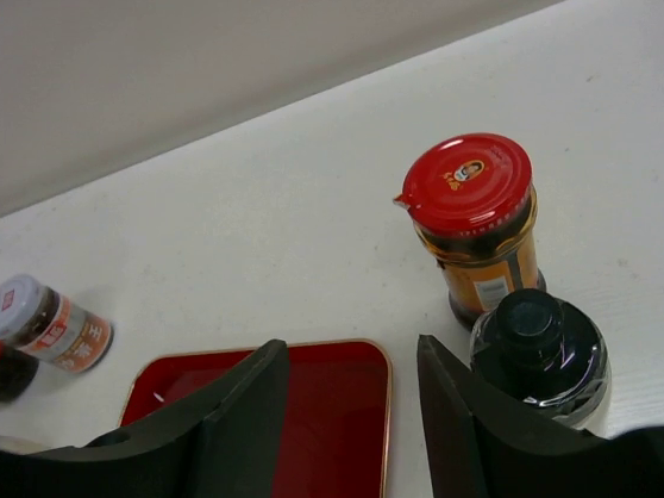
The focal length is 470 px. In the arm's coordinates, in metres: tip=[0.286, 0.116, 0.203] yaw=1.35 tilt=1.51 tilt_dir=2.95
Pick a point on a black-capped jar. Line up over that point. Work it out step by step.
Black-capped jar: pixel (542, 349)
Spot straight below the gripper: (473, 481)
Gap right in the image ≈ 0.056 m
Gap up in the image ≈ 0.014 m
Image right, in the arm's axes = (cos(yaw), sin(yaw)) = (cos(1.35), sin(1.35)) = (0.219, 0.976)
Image up, in the arm's axes = (-sin(yaw), cos(yaw)) = (-0.976, 0.219)
Move = gap right × image right + gap up × image up = 0.056 × (0.219, 0.976) + 0.014 × (-0.976, 0.219) = (-0.001, 0.058) m
Goal = tip + move = (0.286, 0.116) + (-0.001, 0.058) = (0.285, 0.174) m
Distance to move = √((-0.001)² + 0.058²) = 0.058 m
Lined up already (within 0.02 m)? 0.058 ≥ 0.02, so no
